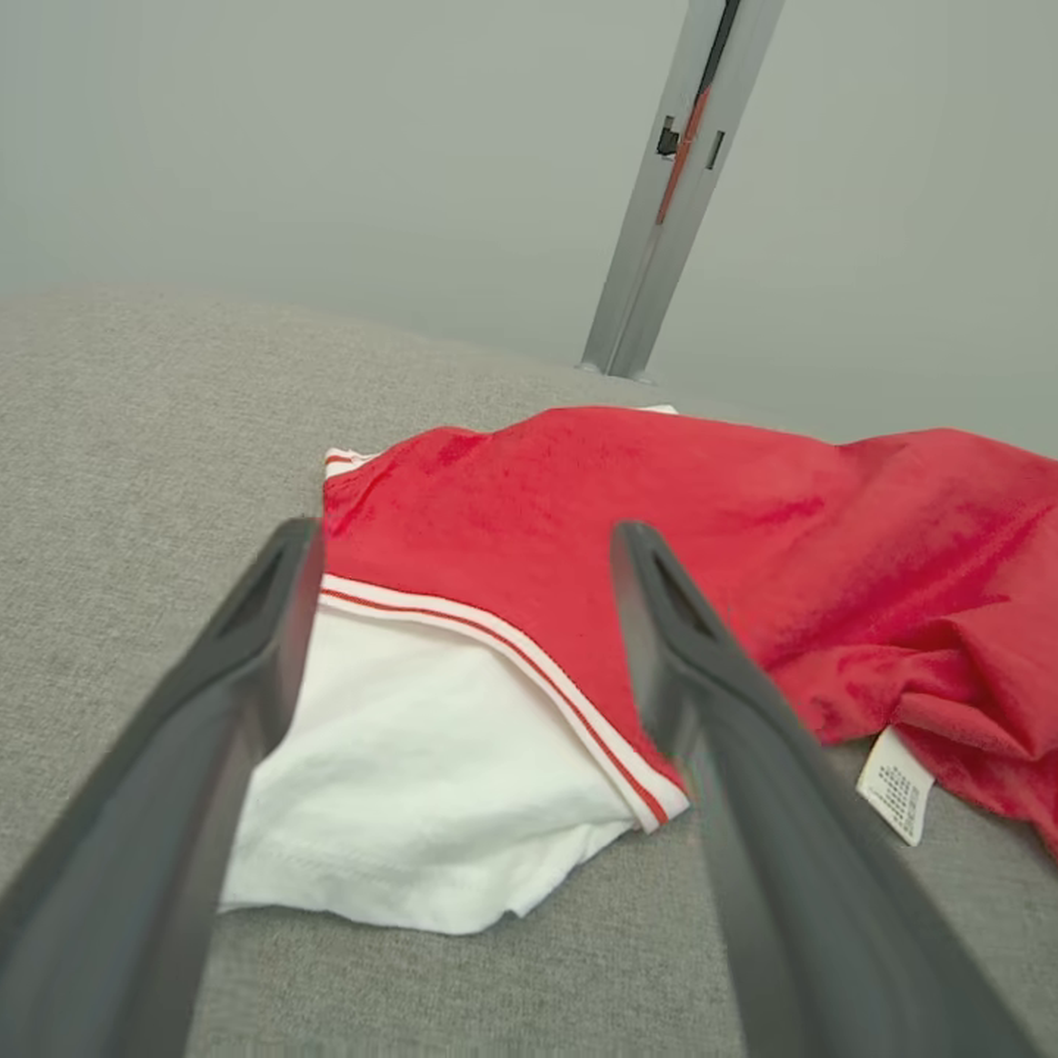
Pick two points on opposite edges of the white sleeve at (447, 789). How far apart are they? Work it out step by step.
Actual span: about 8.4 cm
Edge pixels: (414, 928), (483, 641)
Span in pixels = sqrt((483 - 414)^2 + (928 - 641)^2) = 295 px
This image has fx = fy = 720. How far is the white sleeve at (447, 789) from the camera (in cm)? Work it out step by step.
Depth = focal length * actual span / span in pixels = 720 * 8.4 / 295 = 20.5 cm
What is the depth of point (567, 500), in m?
0.30
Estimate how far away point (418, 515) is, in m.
0.30
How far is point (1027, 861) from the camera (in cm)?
23.6
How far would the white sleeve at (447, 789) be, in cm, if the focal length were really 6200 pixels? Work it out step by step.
Depth = focal length * actual span / span in pixels = 6200 * 8.4 / 295 = 176.5 cm
